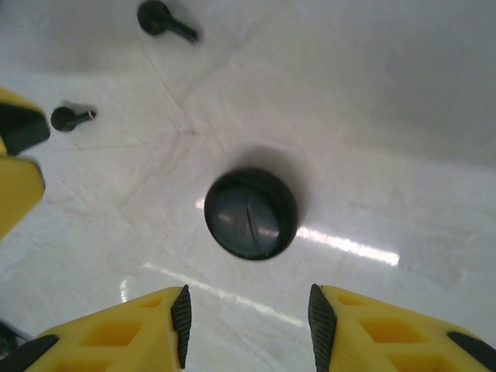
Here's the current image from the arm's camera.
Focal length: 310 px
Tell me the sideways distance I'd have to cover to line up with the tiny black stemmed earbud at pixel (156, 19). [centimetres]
4.3 cm left
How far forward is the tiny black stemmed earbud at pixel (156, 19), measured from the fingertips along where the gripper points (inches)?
3.6 in
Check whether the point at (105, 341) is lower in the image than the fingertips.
yes
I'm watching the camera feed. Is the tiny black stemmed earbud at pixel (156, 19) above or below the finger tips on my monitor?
above
